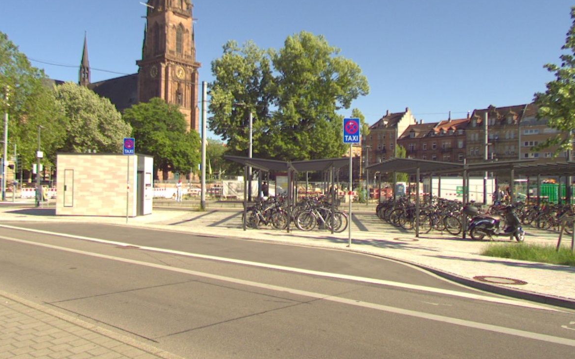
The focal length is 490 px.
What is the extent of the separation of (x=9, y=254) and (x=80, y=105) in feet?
219

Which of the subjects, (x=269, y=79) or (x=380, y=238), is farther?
(x=269, y=79)

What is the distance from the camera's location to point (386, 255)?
11082 millimetres

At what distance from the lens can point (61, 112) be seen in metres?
68.1

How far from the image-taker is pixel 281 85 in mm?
68563

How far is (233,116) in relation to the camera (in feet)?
223

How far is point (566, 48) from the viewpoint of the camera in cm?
1205

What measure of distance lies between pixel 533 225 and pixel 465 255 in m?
9.96

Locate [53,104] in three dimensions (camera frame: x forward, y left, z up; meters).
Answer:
(63.71, 31.59, 9.83)

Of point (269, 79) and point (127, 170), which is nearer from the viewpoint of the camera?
point (127, 170)

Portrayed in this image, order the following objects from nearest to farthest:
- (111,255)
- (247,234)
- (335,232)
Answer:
1. (111,255)
2. (247,234)
3. (335,232)

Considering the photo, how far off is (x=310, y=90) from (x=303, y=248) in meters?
51.5

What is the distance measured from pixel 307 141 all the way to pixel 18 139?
123ft

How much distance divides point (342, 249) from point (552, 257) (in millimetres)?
4614

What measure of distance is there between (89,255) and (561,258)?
10497 millimetres

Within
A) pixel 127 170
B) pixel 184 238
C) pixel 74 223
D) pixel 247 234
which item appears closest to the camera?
pixel 184 238

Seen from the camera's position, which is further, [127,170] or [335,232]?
[127,170]

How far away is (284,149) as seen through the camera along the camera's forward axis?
5883cm

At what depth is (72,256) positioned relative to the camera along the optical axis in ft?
33.4

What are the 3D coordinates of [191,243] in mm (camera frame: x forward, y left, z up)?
(13125, 2618, -1688)

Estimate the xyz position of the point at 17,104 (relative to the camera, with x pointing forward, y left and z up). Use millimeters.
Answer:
(59946, 34416, 9316)

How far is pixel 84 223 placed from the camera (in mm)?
18885

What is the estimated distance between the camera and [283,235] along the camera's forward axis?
639 inches
